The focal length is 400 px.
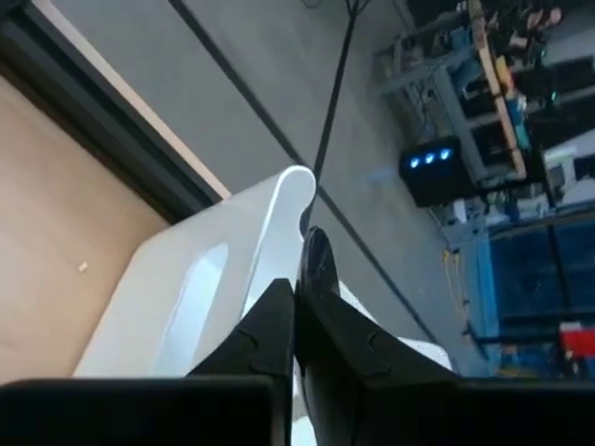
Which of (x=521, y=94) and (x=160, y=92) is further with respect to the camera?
(x=521, y=94)

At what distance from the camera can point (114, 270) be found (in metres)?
0.164

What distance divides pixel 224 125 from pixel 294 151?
0.529 metres

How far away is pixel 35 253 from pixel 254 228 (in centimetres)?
8.5

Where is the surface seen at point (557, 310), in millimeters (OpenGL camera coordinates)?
(2836, -961, -4627)

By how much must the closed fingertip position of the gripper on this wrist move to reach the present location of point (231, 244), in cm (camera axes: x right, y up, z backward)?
(-2.1, 1.3, -1.5)

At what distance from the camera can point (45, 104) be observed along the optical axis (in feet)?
0.492

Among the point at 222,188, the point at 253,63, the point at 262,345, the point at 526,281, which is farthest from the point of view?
the point at 526,281

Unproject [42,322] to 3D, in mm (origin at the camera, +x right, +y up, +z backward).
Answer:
(-91, -36, -135)

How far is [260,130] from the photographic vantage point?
1926 millimetres

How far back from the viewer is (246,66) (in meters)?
1.940

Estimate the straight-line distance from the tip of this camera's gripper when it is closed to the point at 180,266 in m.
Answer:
0.051

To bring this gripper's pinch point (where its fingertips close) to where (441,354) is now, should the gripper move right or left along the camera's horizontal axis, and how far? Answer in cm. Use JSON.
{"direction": "right", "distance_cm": 8.8}

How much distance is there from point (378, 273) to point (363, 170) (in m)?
0.738

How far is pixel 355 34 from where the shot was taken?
3.400 meters

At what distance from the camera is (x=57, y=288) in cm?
14.2

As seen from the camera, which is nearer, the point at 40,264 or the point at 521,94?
the point at 40,264

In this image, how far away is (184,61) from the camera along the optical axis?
1.575m

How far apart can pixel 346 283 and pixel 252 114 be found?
3.531 feet

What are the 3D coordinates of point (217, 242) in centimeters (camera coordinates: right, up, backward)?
(-2.7, -0.6, -13.2)

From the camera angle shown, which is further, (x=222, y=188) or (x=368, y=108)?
(x=368, y=108)

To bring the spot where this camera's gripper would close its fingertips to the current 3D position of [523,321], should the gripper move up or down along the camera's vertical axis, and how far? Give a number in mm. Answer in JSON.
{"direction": "down", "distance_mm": 1091}

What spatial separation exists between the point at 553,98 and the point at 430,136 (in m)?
0.918

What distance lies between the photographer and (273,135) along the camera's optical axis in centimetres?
201.2

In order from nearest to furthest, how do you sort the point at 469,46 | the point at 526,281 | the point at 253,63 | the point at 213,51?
the point at 213,51
the point at 253,63
the point at 469,46
the point at 526,281

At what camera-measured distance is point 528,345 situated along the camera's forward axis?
422.0cm

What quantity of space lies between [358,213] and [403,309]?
2.694 feet
